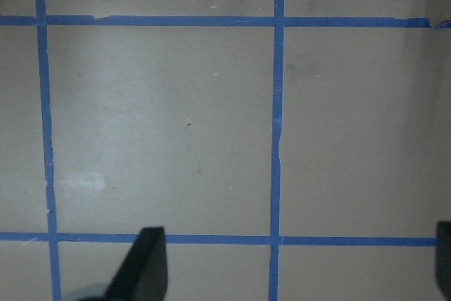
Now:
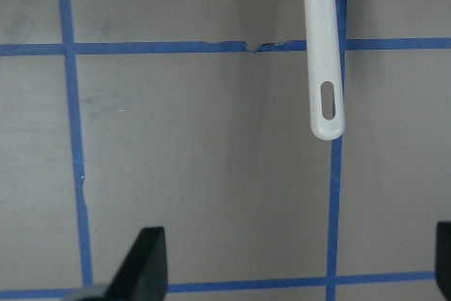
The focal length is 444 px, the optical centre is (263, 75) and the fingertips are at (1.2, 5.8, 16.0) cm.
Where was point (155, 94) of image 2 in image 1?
[347, 62]
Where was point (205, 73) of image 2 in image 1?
[392, 45]
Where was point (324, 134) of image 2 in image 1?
out of view
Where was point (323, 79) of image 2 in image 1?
out of view
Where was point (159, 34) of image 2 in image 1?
[355, 11]
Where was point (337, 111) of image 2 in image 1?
out of view
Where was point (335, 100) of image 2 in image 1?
out of view
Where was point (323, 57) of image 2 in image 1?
out of view
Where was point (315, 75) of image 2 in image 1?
out of view
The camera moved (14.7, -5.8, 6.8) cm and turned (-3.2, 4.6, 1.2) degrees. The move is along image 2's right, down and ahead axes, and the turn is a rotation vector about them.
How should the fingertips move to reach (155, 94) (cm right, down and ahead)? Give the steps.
In image 1: (347, 62)
Lens distortion: small
Corrected for the turn = (347, 62) rotated by (3.2, -4.6, -1.2) degrees = (310, 36)
Shift in x = 310 - 155 = 155 px
Pixels from centre = 310 - 263 = 47 px
Depth = (focal length * move right - pixels from centre * move ahead) / shift = (444 * 14.7 - 47 * 6.8) / 155 = (6526.8 - 319.6) / 155 = 6207.2 / 155 = 40.0 cm
Right of the camera = (x - centre x) * depth / focal length = (155 - 263) * 40.0 / 444 = -9.7 cm
Down from the camera = (y - centre y) * depth / focal length = (94 - 75) * 40.0 / 444 = 1.7 cm
Offset = (right, down, depth) - fingertips = (-9.7, 1.7, 40.0) - (1.2, 5.8, 16.0) = (-10.9, -4.1, 24.0) cm
Is that point where the fingertips would close? no
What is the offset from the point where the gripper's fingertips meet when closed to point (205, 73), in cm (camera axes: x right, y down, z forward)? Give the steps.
In image 1: (392, 45)
Lens distortion: small
Corrected for the turn = (392, 45) rotated by (3.2, -4.6, -1.2) degrees = (354, 19)
Shift in x = 354 - 205 = 149 px
Pixels from centre = 354 - 263 = 91 px
Depth = (focal length * move right - pixels from centre * move ahead) / shift = (444 * 14.7 - 91 * 6.8) / 149 = (6526.8 - 618.8) / 149 = 5908 / 149 = 39.7 cm
Right of the camera = (x - centre x) * depth / focal length = (205 - 263) * 39.7 / 444 = -5.2 cm
Down from the camera = (y - centre y) * depth / focal length = (73 - 75) * 39.7 / 444 = -0.2 cm
Offset = (right, down, depth) - fingertips = (-5.2, -0.2, 39.7) - (1.2, 5.8, 16.0) = (-6.4, -6.0, 23.7) cm
Is that point where the fingertips would close? no
